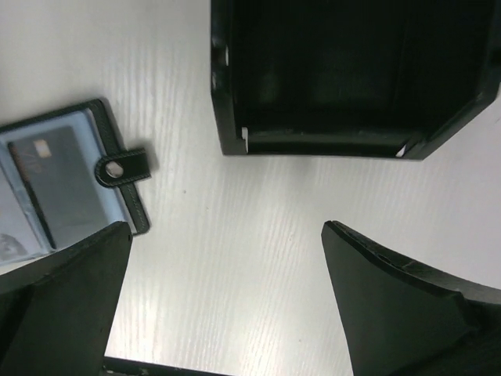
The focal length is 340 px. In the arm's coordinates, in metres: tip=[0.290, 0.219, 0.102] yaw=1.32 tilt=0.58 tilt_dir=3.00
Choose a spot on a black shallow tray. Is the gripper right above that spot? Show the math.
Black shallow tray: pixel (348, 77)
Going straight down, the gripper lands at: (235, 171)
Gap right in the picture ≈ 0.070 m
Gap up in the picture ≈ 0.063 m
Picture right, in the arm's axes = (cos(yaw), sin(yaw)) = (cos(1.32), sin(1.32)) = (0.248, 0.969)
Picture up, in the arm's axes = (-sin(yaw), cos(yaw)) = (-0.969, 0.248)
Move = gap right × picture right + gap up × picture up = 0.070 × (0.248, 0.969) + 0.063 × (-0.969, 0.248) = (-0.044, 0.083) m
Target = tip + move = (0.290, 0.219) + (-0.044, 0.083) = (0.246, 0.302) m
Length of the move = √((-0.044)² + 0.083²) = 0.094 m
Lined up (within 0.02 m)? 0.094 ≥ 0.02, so no
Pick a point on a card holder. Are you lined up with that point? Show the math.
Card holder: pixel (28, 183)
Going straight down, the gripper lands at: (235, 171)
Gap right in the picture ≈ -0.148 m
Gap up in the picture ≈ -0.009 m
Picture right, in the arm's axes = (cos(yaw), sin(yaw)) = (cos(1.32), sin(1.32)) = (0.248, 0.969)
Picture up, in the arm's axes = (-sin(yaw), cos(yaw)) = (-0.969, 0.248)
Move = gap right × picture right + gap up × picture up = -0.148 × (0.248, 0.969) + (-0.009) × (-0.969, 0.248) = (-0.028, -0.146) m
Target = tip + move = (0.290, 0.219) + (-0.028, -0.146) = (0.262, 0.073) m
Length of the move = √((-0.028)² + (-0.146)²) = 0.149 m
Lined up (within 0.02 m)? 0.149 ≥ 0.02, so no
